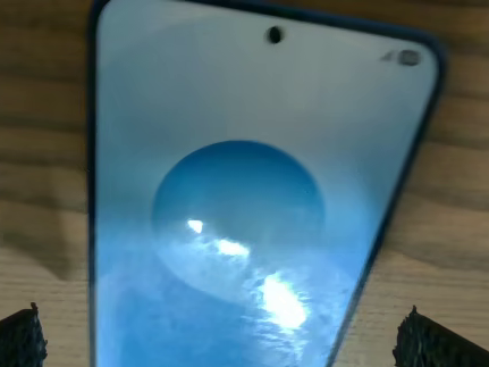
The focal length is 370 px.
how far forward along the gripper's axis is the phone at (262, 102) relative to the finger tips
Measure in inches.
0.5 inches
Q: lateral offset of the phone from the end effector's fingertips. Measure in inches.
Right 0.4 inches
Gripper-frame vertical error to the phone? Measure in inches.
Up 2.2 inches
